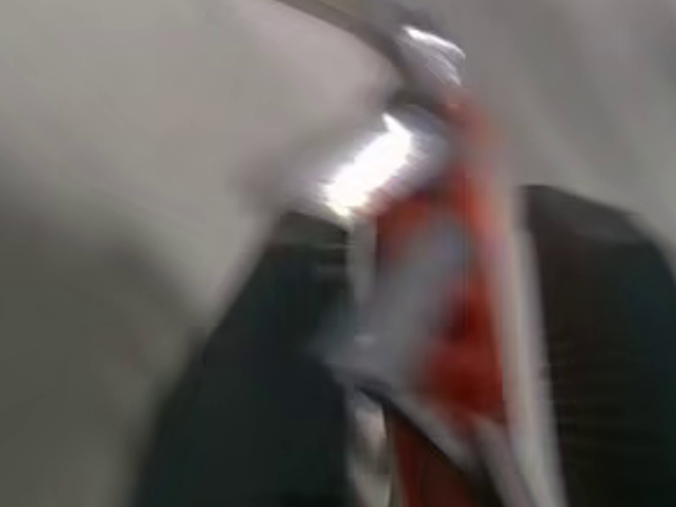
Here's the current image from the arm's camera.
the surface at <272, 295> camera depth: 7.8 centimeters
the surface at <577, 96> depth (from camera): 21.8 centimeters
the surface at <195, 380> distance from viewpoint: 7.1 centimeters
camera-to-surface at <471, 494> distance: 8.0 centimeters
